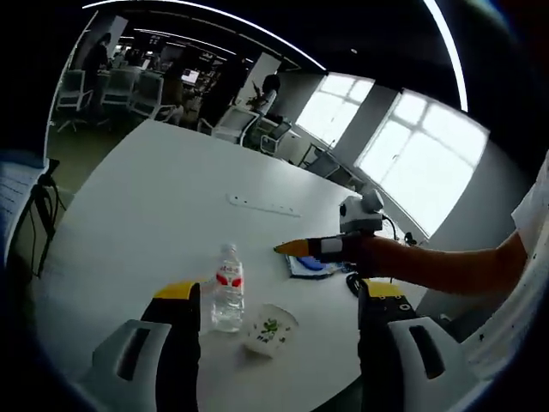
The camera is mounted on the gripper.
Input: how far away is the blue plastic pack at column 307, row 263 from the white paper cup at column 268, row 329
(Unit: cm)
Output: about 26.8 cm
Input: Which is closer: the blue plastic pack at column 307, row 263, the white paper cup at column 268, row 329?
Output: the white paper cup
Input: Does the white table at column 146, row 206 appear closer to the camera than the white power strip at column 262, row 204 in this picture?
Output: yes
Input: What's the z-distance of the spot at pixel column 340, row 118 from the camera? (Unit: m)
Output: about 3.318 m
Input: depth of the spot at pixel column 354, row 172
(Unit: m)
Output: about 2.850 m
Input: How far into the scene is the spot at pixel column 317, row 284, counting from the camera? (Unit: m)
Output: about 0.444 m
